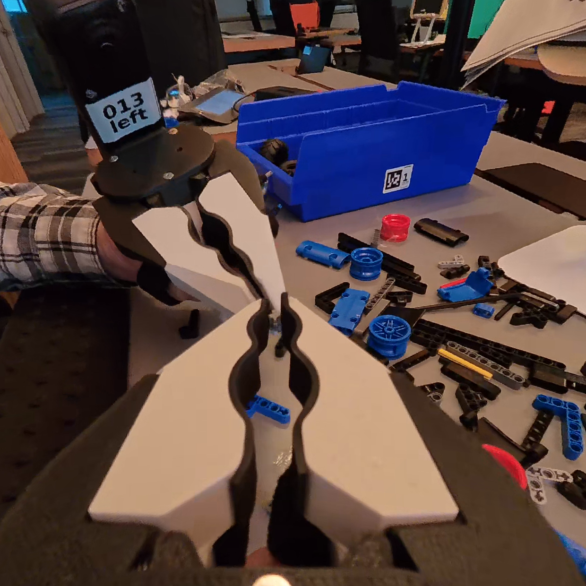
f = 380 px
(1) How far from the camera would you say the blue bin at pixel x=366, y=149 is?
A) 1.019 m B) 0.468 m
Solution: B
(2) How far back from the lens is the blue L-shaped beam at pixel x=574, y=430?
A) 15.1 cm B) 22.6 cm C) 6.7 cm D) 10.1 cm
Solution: B
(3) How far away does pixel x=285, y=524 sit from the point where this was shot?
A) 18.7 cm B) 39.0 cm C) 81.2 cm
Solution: A
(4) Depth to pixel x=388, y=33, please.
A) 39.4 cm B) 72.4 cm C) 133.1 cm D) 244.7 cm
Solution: D
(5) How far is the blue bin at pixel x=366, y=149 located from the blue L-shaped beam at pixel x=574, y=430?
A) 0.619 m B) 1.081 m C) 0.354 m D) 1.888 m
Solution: C
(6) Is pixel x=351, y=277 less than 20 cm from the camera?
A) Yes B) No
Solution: B
